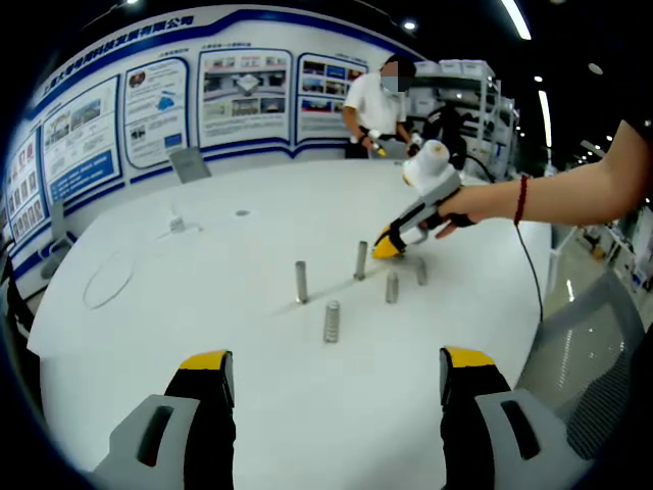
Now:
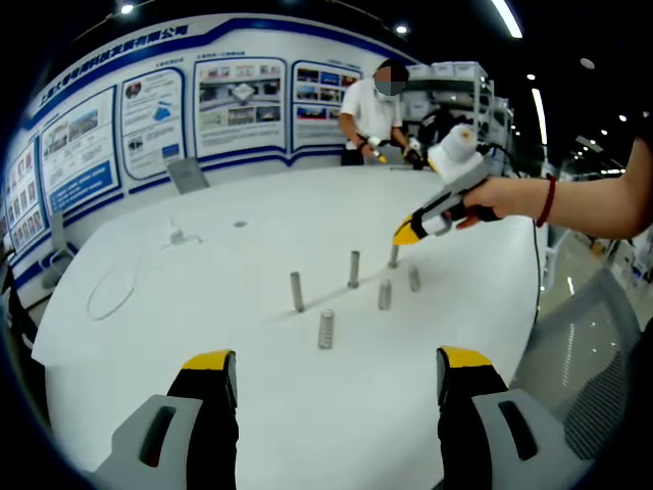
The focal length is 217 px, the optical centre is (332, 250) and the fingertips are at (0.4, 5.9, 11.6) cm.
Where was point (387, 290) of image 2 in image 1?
[394, 283]
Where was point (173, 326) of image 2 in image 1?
[171, 318]
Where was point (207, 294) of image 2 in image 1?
[207, 284]
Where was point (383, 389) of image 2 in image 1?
[388, 386]
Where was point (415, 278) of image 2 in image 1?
[423, 271]
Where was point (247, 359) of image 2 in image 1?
[247, 353]
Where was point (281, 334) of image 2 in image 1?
[283, 326]
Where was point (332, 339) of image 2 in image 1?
[338, 333]
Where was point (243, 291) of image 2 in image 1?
[244, 282]
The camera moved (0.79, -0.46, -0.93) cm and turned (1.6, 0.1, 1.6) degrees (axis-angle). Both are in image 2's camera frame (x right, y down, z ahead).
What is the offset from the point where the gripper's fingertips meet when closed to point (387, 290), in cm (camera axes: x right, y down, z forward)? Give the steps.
In image 1: (394, 283)
Lens distortion: small
Without the rotation = (394, 283) rotated by (-1.6, -0.1, -1.6) degrees = (395, 287)
Shift in x = 395 - 387 = 8 px, too small to triangulate
Depth: about 30.4 cm
Right of the camera: about 7.9 cm
Down from the camera: about 5.8 cm
Offset = (right, down, depth) - fingertips = (7.9, 5.8, 30.4) - (0.4, 5.9, 11.6) = (7.5, -0.1, 18.8) cm
Between the fingers? no
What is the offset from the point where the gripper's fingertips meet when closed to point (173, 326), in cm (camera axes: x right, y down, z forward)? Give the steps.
In image 1: (171, 318)
Lens distortion: too large to triangulate
Depth: about 23.0 cm
Right of the camera: about -22.3 cm
Down from the camera: about 10.6 cm
Offset = (right, down, depth) - fingertips = (-22.3, 10.6, 23.0) - (0.4, 5.9, 11.6) = (-22.7, 4.7, 11.4) cm
Between the fingers? no
